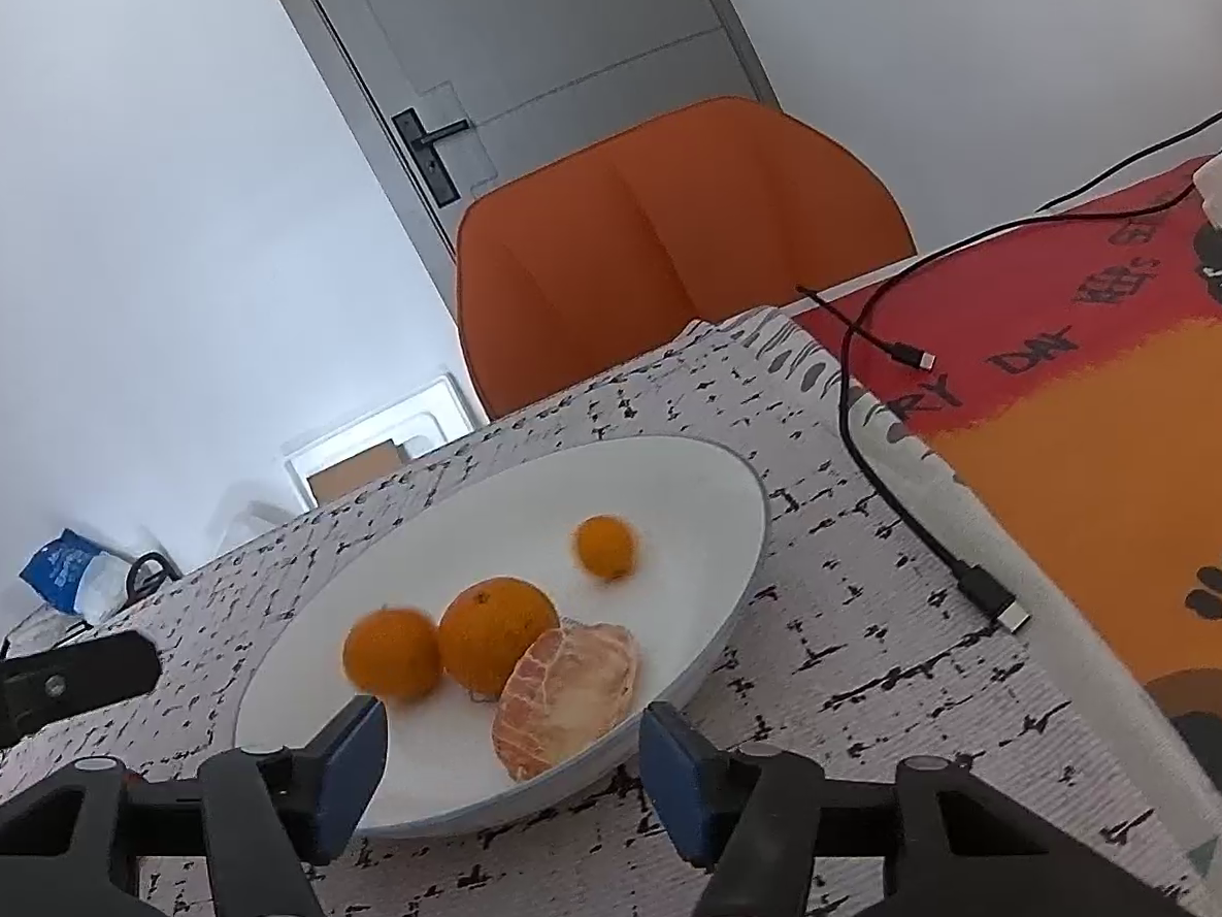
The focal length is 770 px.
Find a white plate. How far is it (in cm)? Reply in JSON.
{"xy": [695, 503], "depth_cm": 27.2}
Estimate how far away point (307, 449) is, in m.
1.824
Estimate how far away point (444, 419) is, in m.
1.781
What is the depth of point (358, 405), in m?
1.790
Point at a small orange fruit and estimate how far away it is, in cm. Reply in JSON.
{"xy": [500, 615], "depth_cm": 25.2}
